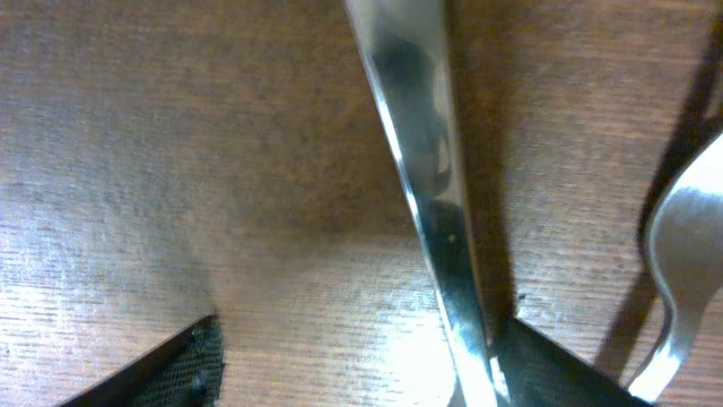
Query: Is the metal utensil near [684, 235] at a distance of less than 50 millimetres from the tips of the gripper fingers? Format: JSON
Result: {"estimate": false}
